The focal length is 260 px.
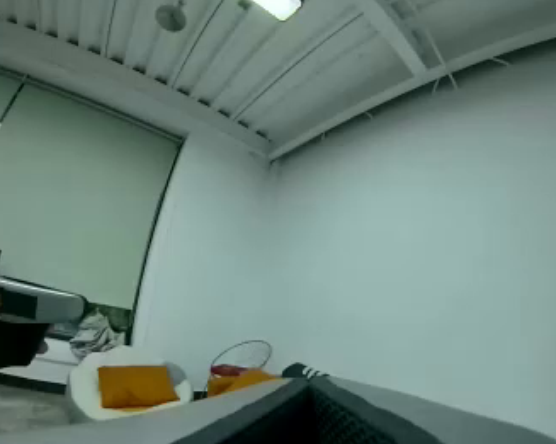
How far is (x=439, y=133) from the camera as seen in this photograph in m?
1.488

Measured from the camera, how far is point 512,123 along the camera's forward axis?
1.090 meters

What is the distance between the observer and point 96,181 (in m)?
2.094

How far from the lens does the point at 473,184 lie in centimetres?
120.9

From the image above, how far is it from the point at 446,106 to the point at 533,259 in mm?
1181

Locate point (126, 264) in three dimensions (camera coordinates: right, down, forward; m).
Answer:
(-1.357, 0.355, 2.154)

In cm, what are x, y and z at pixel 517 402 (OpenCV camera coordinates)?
(103.0, 77.9, 67.2)

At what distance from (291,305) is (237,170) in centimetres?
154.7

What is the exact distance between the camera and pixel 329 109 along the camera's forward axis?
230.4 centimetres

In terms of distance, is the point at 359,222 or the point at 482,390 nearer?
the point at 482,390

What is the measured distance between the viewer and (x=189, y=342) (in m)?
2.177

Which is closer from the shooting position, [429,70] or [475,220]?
[475,220]

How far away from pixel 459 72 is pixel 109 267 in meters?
3.191

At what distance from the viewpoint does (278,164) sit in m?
3.068

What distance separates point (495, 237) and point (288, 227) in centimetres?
178.0

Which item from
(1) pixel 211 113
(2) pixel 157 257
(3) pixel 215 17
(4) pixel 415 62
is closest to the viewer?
(4) pixel 415 62

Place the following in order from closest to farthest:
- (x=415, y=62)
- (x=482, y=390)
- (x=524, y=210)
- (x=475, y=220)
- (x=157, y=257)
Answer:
(x=482, y=390) < (x=524, y=210) < (x=475, y=220) < (x=415, y=62) < (x=157, y=257)

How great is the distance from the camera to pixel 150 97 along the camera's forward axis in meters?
2.227

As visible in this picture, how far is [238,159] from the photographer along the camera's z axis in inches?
112.12

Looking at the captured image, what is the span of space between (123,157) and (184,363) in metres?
1.963

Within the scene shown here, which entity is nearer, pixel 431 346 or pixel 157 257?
pixel 431 346

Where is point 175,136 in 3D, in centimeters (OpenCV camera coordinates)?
(-106.7, -88.7, 260.6)

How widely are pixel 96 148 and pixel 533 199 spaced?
3.184 m
